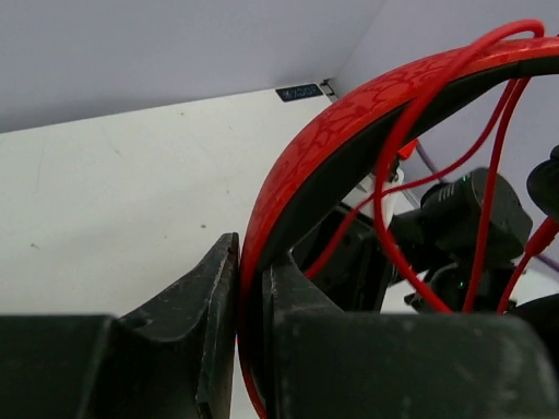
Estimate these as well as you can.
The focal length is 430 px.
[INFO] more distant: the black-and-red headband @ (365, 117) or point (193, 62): Point (193, 62)
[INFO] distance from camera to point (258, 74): 756 mm
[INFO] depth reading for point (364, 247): 315 mm
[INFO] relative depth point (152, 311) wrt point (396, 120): -21 mm
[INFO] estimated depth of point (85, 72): 541 mm
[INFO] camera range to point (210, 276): 101 mm
